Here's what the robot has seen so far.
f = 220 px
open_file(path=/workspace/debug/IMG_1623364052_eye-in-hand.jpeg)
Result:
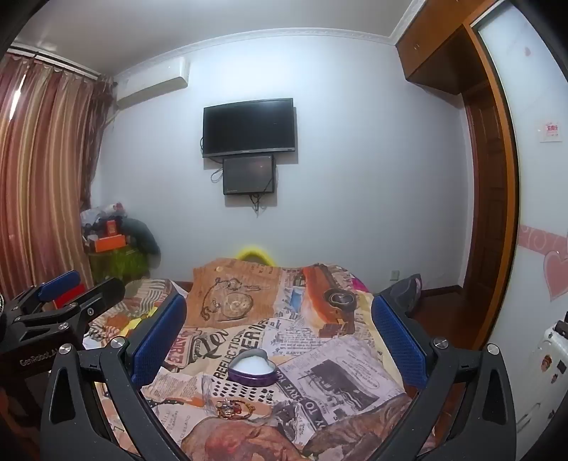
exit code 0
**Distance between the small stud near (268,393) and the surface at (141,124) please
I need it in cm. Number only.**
228

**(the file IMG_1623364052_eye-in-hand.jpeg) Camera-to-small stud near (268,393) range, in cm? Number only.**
34

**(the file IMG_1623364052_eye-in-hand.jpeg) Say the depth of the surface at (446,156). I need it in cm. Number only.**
145

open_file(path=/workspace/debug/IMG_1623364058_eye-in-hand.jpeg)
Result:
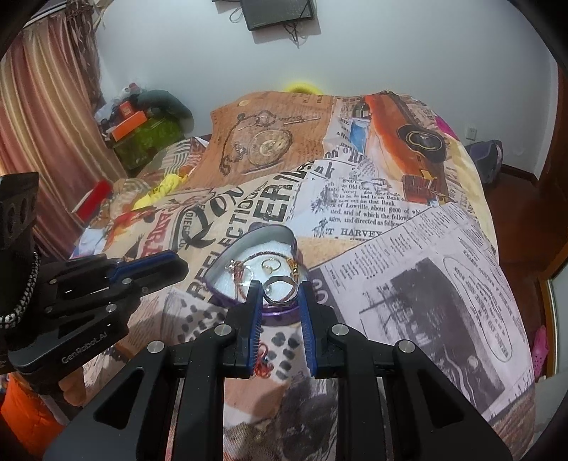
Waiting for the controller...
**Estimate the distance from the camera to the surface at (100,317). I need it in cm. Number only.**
7

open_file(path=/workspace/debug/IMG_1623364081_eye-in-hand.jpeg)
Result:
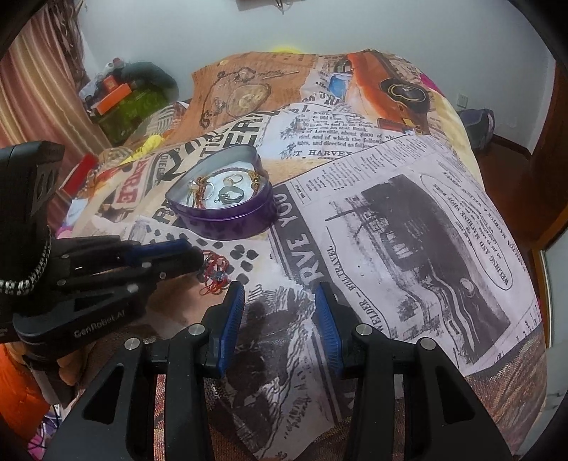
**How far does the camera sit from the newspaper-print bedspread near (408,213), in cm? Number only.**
15

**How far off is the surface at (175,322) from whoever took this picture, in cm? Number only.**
13

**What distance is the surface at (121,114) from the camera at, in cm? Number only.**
109

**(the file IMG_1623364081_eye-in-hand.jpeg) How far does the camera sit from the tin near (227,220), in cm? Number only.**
16

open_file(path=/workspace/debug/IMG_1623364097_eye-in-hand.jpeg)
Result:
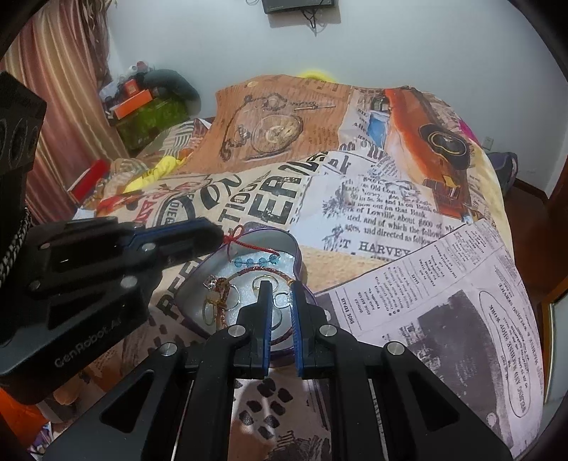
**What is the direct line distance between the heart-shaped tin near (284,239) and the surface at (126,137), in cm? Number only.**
178

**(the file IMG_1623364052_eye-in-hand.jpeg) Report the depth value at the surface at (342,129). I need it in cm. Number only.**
152

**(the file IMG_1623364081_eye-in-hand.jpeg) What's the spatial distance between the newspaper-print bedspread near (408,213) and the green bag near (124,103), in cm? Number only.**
171

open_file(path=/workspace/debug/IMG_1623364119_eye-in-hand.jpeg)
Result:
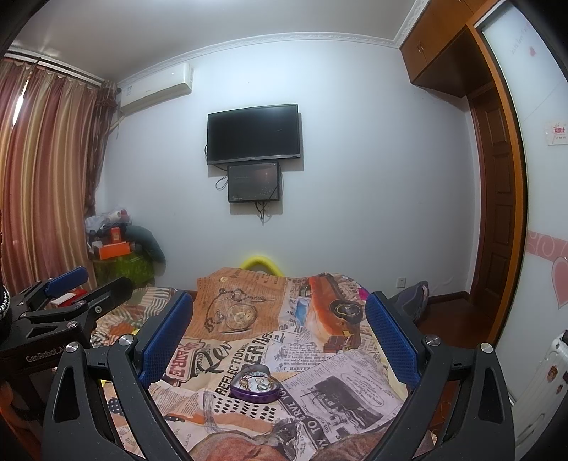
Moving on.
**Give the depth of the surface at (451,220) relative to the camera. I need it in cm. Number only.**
149

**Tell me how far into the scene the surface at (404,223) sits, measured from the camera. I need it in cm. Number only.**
155

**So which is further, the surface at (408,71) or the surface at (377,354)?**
surface at (408,71)

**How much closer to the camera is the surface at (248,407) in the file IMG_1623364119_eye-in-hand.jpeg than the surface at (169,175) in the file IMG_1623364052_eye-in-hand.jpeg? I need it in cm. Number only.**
136

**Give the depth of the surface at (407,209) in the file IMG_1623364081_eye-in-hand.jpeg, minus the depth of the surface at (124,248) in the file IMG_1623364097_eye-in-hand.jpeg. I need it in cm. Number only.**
6

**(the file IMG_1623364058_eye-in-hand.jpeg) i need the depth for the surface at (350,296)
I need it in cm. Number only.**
18

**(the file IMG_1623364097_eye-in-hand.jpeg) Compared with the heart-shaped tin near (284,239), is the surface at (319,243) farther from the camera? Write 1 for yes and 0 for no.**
1

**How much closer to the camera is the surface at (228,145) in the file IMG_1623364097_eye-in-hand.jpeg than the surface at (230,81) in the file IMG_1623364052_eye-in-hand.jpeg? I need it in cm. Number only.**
101

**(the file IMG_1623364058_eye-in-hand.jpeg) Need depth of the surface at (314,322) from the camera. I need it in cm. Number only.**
8

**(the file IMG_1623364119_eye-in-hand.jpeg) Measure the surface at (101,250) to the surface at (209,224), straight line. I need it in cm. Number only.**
94

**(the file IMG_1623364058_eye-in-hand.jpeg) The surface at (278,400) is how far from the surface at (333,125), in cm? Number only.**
56

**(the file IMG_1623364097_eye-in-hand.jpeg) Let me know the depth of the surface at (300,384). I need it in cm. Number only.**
12

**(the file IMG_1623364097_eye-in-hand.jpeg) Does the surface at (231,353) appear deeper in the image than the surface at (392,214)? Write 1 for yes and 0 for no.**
0

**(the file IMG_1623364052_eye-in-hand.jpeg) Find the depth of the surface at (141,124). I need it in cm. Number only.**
163

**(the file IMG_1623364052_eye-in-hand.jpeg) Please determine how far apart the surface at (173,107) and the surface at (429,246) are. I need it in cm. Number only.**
261

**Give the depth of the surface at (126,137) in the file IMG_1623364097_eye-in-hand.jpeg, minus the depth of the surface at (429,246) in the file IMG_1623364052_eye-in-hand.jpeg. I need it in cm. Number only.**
-33

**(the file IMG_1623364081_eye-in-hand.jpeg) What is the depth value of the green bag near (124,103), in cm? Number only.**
104

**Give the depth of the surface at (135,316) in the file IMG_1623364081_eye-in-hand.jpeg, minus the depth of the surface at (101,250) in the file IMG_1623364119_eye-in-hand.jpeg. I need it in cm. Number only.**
-120

